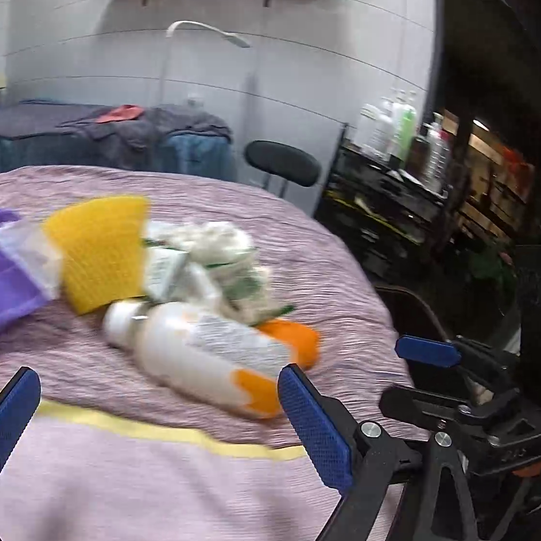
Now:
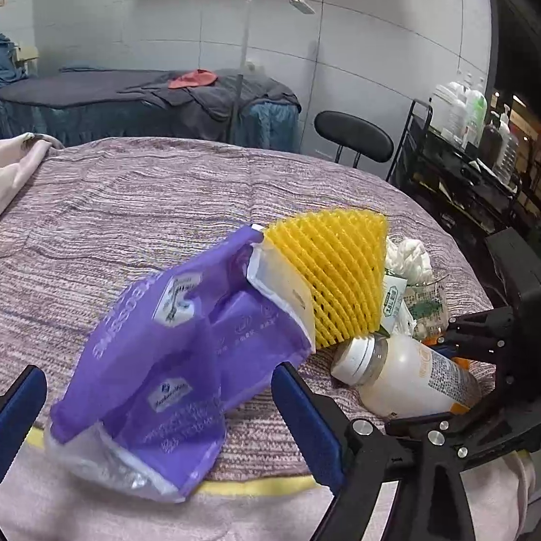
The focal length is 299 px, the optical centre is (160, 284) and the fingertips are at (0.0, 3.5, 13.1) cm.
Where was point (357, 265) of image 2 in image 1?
[111, 236]
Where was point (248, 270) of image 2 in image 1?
out of view
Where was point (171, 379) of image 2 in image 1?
out of view
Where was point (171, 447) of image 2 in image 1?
out of view
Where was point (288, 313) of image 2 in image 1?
[20, 264]
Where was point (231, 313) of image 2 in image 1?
out of view
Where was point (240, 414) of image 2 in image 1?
[10, 348]
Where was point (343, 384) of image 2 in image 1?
[116, 345]
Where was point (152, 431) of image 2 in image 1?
out of view
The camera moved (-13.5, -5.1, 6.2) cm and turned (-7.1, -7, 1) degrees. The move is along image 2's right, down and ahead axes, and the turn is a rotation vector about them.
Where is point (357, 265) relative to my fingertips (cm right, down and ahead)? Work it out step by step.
In image 1: (111, 236)
Lens distortion: too large to triangulate
Depth by eye ≈ 15.9 cm
Right of the camera ≈ 12.5 cm
Down from the camera ≈ -1.2 cm
Offset = (right, down, depth) − fingertips = (12.5, -1.2, 15.9) − (0.0, 3.5, 13.1) = (12.5, -4.7, 2.8) cm
Between the fingers? no
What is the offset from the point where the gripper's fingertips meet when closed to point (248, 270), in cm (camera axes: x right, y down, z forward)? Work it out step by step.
In image 1: out of view, so can't triangulate
Depth by eye ≈ 12.9 cm
Right of the camera = (x − centre x) × depth / focal length = (248 − 160) × 12.9 / 299 = 3.8 cm
Down from the camera = (y − centre y) × depth / focal length = (270 − 284) × 12.9 / 299 = -0.6 cm
Offset = (right, down, depth) − fingertips = (3.8, -0.6, 12.9) − (0.0, 3.5, 13.1) = (3.8, -4.1, -0.2) cm
Between the fingers? no
